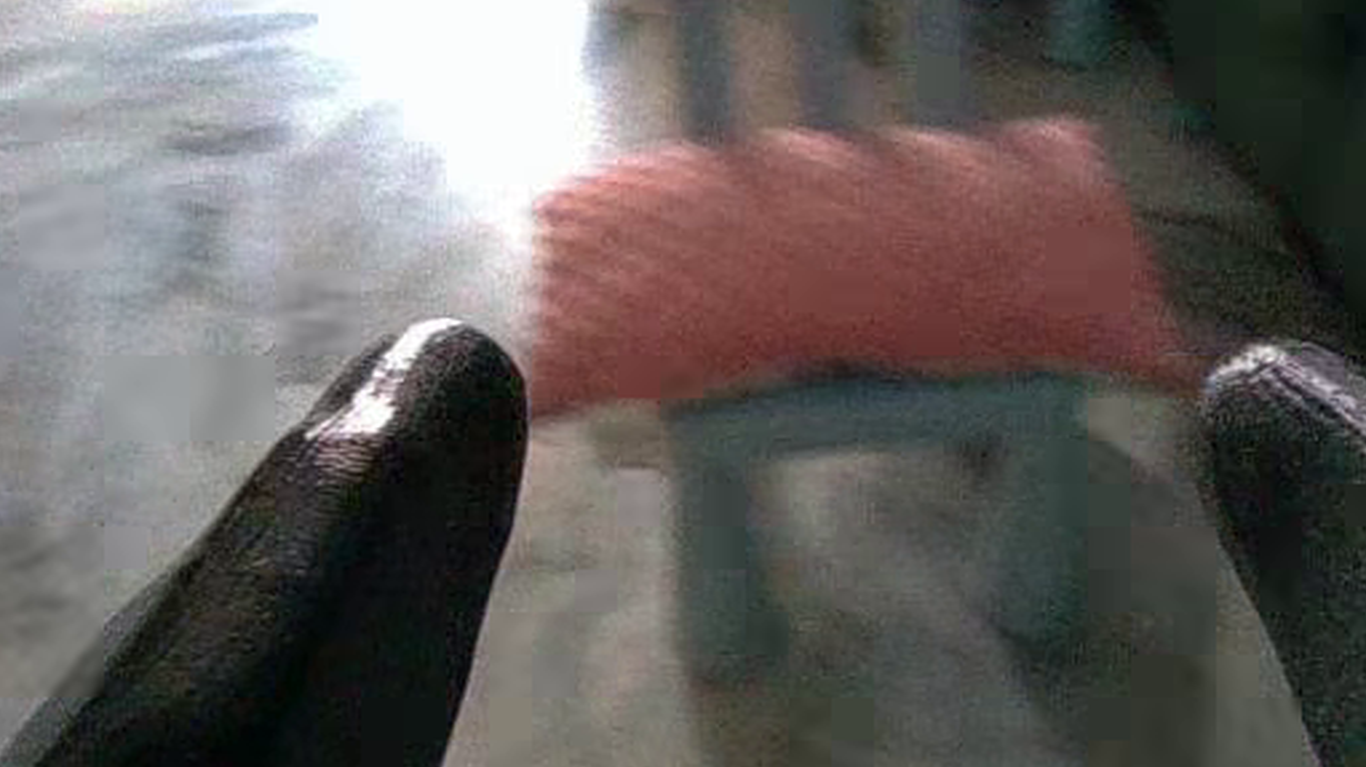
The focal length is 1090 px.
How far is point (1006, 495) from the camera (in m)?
0.84
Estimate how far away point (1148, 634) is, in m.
0.91
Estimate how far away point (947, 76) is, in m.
0.87
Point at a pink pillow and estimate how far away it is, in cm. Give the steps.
Location: (701, 271)
Edges: (542, 279), (1143, 251)
Size in pixels = √((1143 - 542)² + (279 - 251)²) = 602 px
Actual size ≈ 40.5 cm
Depth = focal length × actual size / size in pixels = 1090 × 40.5 / 602 = 73.3 cm
